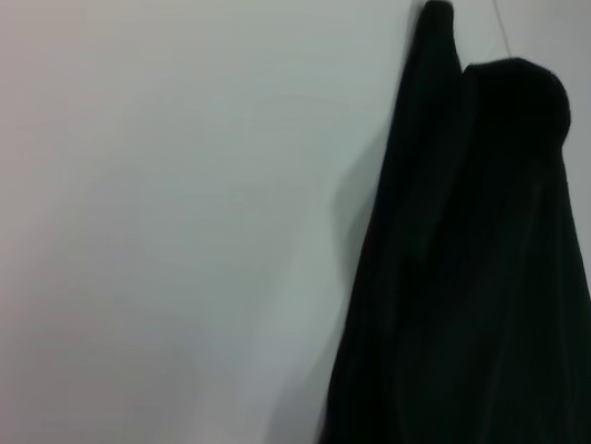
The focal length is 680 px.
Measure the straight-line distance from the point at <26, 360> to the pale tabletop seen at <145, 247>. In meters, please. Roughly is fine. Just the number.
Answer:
0.03
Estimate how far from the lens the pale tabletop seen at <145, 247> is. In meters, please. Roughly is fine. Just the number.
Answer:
0.14
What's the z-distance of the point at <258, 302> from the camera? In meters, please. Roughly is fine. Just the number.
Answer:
0.17
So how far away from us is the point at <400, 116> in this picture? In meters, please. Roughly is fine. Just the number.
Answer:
0.26
